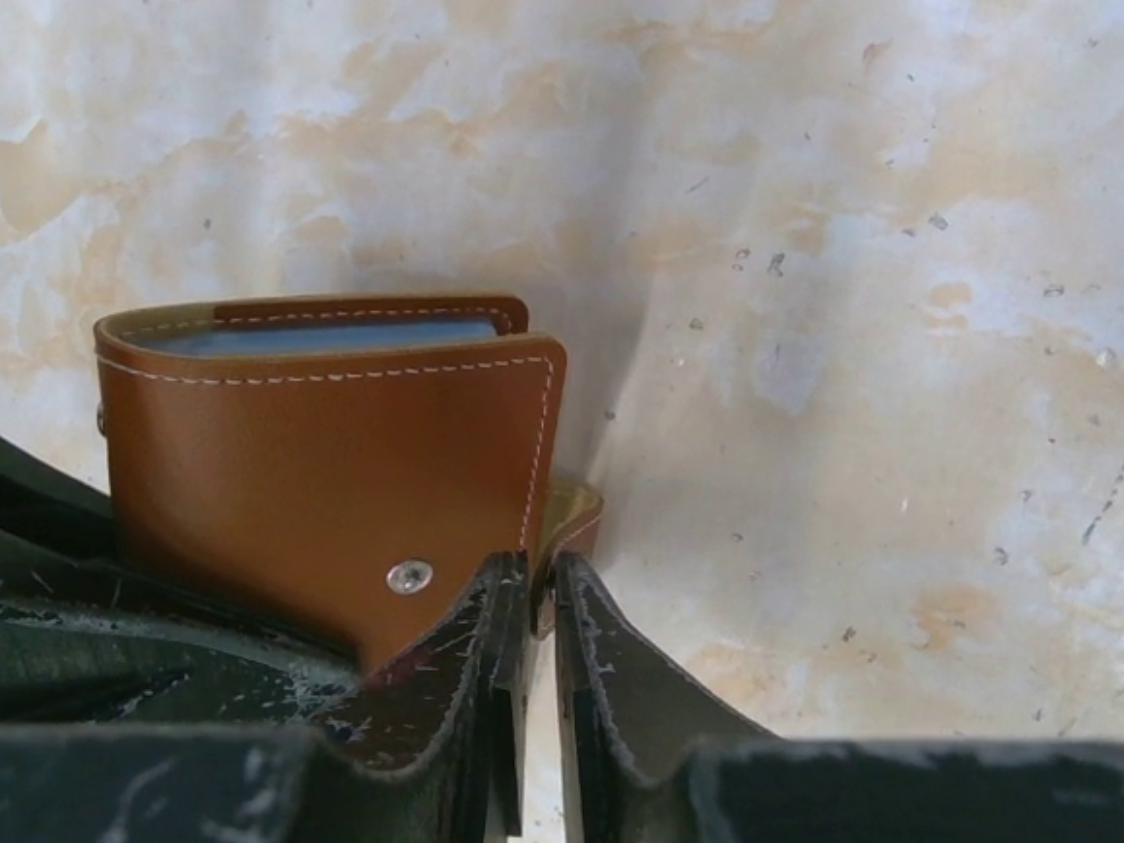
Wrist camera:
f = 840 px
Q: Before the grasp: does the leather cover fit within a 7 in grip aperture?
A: yes
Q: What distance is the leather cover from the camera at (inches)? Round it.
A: 5
